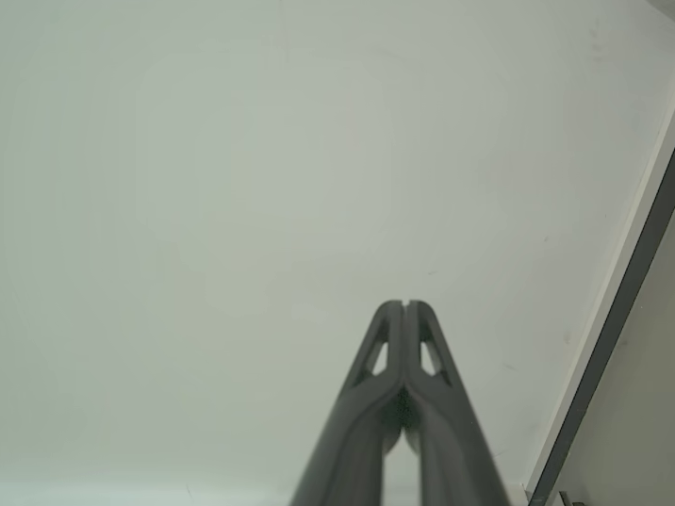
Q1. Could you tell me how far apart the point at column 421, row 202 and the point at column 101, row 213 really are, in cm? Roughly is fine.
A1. Roughly 47 cm.

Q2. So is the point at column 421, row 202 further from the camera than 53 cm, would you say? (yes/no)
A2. Yes.

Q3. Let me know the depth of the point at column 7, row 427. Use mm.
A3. Roughly 985 mm.

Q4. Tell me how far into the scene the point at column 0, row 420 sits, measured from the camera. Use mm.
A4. Roughly 974 mm.

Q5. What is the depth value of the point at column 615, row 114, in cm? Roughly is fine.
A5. Roughly 60 cm.

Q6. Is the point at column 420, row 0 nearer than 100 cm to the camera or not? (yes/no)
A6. Yes.

